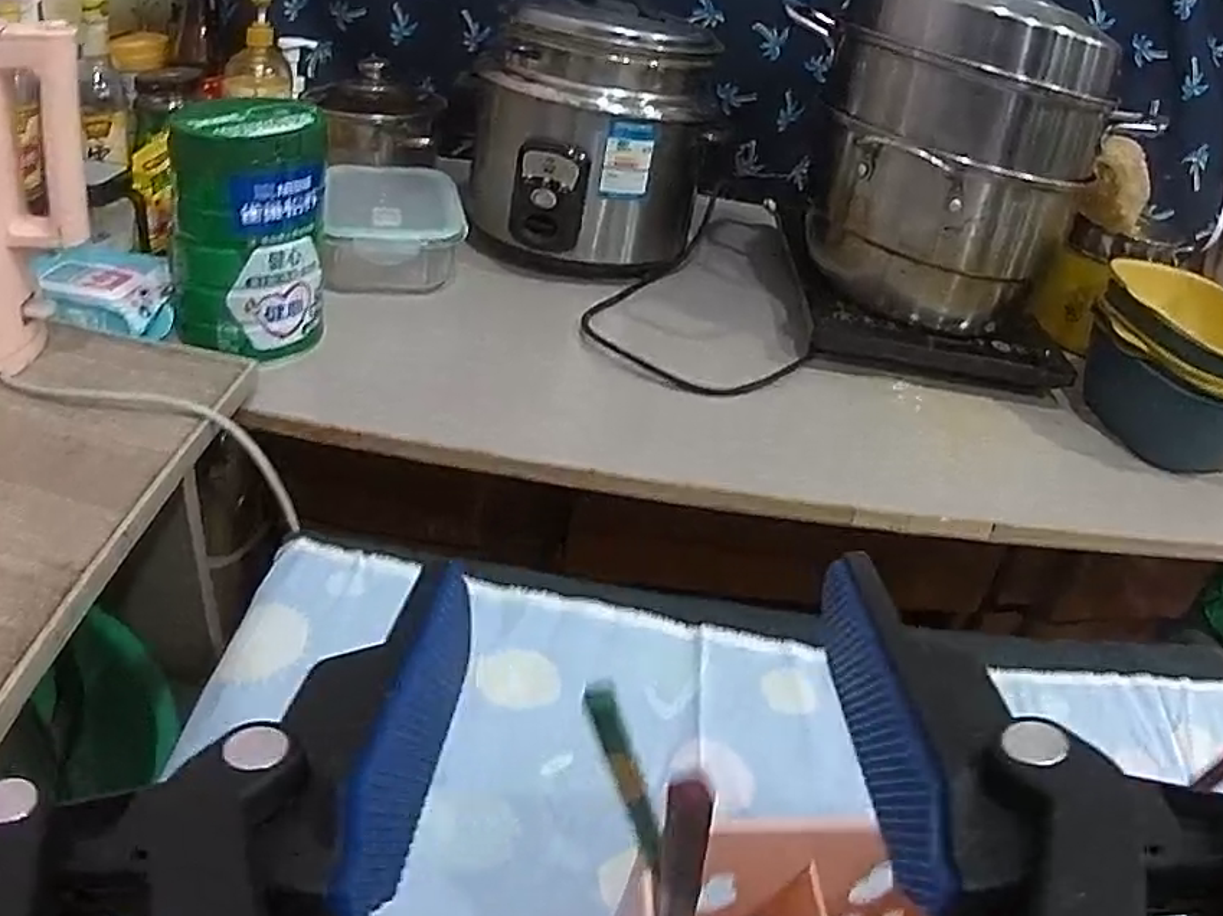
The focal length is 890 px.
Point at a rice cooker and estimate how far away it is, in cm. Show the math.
Position in the image: (591, 144)
Edge pixels: (571, 274), (607, 3)
Apparent span = sqrt((607 - 571)^2 + (274 - 3)^2) = 273 px
True span ≈ 26.8 cm
Depth = focal length * true span / apparent span = 890 * 26.8 / 273 = 87.4 cm
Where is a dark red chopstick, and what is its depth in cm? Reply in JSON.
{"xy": [684, 864], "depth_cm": 15.4}
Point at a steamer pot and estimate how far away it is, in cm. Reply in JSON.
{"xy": [973, 173], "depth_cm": 72.8}
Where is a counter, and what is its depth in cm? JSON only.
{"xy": [785, 403], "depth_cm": 73.6}
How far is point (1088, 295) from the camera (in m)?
0.896
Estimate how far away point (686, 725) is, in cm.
43.9
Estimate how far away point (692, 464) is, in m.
0.635
